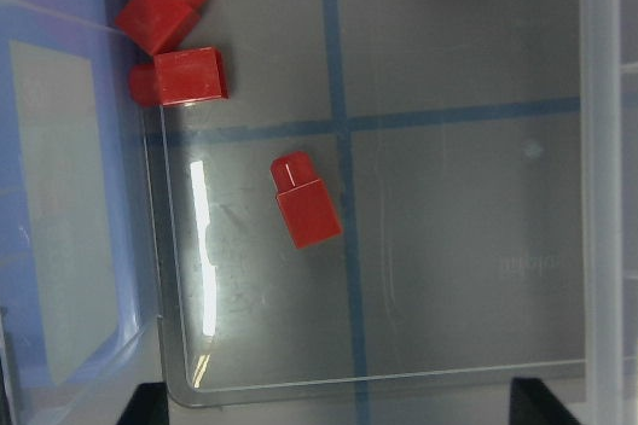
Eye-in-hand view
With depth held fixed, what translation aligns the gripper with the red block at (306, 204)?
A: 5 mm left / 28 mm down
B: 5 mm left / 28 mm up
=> B
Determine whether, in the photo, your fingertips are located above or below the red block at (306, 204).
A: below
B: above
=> A
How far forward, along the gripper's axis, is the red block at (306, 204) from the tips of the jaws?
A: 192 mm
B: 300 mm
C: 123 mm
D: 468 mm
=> A
